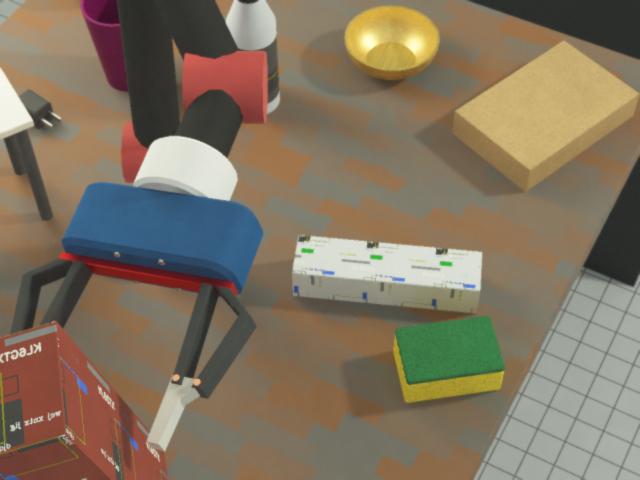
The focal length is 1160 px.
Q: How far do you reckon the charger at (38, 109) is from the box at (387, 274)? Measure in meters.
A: about 0.4 m
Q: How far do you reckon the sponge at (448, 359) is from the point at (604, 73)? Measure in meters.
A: about 0.4 m
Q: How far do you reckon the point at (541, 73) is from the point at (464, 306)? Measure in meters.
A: about 0.3 m
